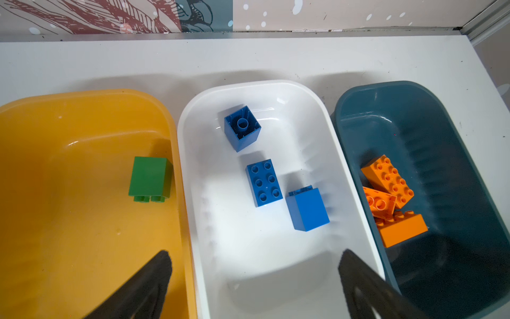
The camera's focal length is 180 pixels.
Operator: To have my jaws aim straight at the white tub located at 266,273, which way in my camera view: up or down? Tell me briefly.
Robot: Move the hand down.
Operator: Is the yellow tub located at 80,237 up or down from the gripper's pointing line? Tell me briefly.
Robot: The gripper should go down.
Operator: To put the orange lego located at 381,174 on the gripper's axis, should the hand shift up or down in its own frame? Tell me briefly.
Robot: Go down.
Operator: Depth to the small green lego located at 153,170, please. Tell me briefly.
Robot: 18.8 centimeters, roughly.
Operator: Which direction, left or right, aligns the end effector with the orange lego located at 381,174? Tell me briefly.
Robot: Going by the photo, right.
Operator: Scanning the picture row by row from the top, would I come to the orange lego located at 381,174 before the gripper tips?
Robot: Yes.
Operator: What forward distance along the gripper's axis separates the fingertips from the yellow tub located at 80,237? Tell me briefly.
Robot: 7.3 centimeters from the fingertips.
